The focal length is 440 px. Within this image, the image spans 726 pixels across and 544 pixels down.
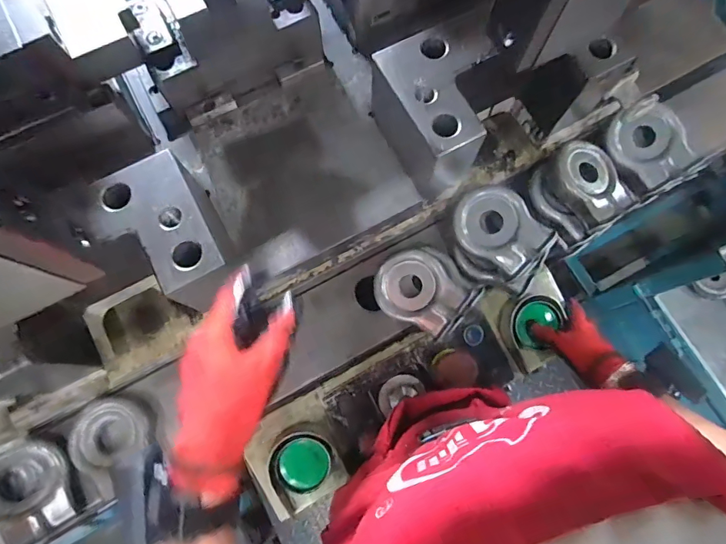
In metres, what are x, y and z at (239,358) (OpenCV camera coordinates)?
(-0.091, 0.064, 0.328)

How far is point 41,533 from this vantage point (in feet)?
1.654

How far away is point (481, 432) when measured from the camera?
32.2 centimetres

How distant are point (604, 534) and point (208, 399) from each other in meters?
0.253

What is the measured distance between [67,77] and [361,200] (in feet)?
1.079

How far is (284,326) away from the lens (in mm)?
344

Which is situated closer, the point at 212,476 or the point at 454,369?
the point at 212,476

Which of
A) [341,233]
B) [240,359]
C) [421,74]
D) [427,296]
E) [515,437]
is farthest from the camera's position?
[427,296]

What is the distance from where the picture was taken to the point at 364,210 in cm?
51.3

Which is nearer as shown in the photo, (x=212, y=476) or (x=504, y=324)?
(x=212, y=476)

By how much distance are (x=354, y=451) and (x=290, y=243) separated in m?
0.293

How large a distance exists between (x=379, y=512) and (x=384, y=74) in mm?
391

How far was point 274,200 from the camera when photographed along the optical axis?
521 millimetres

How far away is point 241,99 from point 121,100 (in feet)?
0.429

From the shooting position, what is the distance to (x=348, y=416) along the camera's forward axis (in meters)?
0.597

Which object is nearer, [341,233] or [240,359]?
[240,359]

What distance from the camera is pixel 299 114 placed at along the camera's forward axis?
0.542 metres

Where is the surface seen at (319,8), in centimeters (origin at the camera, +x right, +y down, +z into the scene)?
(-5.7, -34.9, 58.0)

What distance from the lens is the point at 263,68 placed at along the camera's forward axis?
536 mm

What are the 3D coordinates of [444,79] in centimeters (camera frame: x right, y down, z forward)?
(8.2, -19.2, 43.6)

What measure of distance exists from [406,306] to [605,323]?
2.364ft

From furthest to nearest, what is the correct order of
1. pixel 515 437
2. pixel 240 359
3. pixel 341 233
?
1. pixel 341 233
2. pixel 240 359
3. pixel 515 437

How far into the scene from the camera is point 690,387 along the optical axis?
18.87 inches
